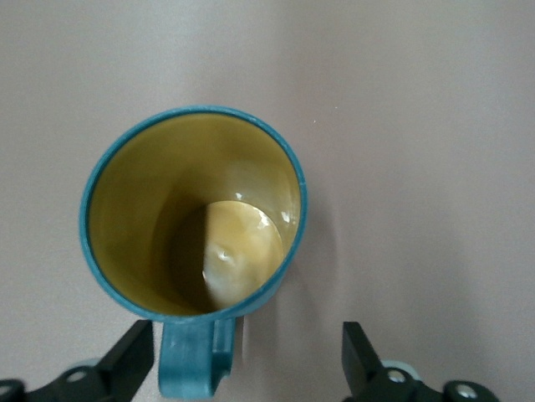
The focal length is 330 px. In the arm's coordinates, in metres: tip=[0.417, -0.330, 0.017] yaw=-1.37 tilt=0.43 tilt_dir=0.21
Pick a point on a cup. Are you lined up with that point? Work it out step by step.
Cup: pixel (196, 213)
Where the gripper would land: (253, 326)
Offset right in the image: about -0.036 m
Offset up in the image: about 0.069 m
Image right, in the arm's axes = (cos(yaw), sin(yaw)) = (cos(-1.37), sin(-1.37)) = (0.199, -0.980)
Image up, in the arm's axes = (-sin(yaw), cos(yaw)) = (0.980, 0.199)
Move = offset right * image right + offset up * image up = -0.036 * (0.199, -0.980) + 0.069 * (0.980, 0.199) = (0.060, 0.049) m
Goal = tip + move = (0.417, -0.330) + (0.060, 0.049) = (0.477, -0.281) m
Length of the move = sqrt(0.060^2 + 0.049^2) = 0.077 m
Lined up (within 0.02 m)? 0.077 >= 0.02, so no
